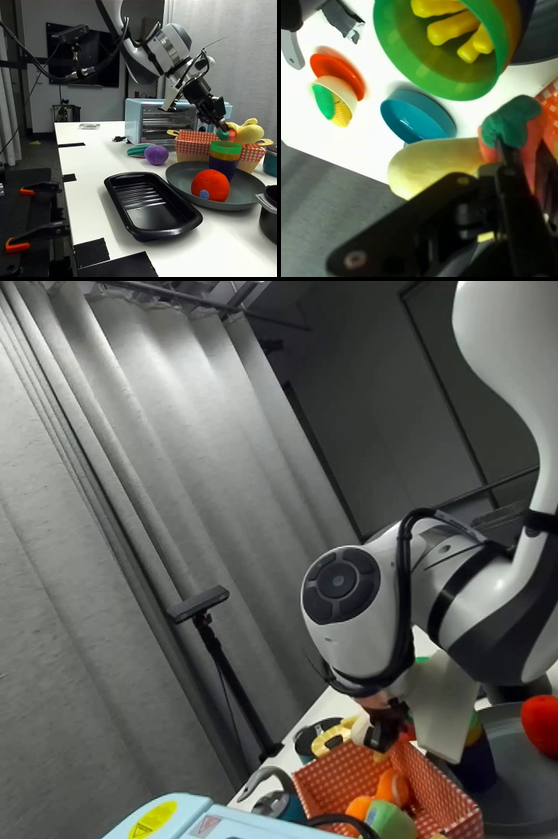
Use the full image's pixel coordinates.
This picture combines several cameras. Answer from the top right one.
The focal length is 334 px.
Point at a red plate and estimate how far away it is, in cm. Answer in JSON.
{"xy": [340, 68], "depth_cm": 48.5}
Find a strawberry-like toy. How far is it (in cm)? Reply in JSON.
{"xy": [535, 130], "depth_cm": 16.1}
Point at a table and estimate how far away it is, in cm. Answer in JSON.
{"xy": [371, 100], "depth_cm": 52.0}
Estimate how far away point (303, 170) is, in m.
1.548
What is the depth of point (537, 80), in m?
0.320
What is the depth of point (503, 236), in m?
0.091
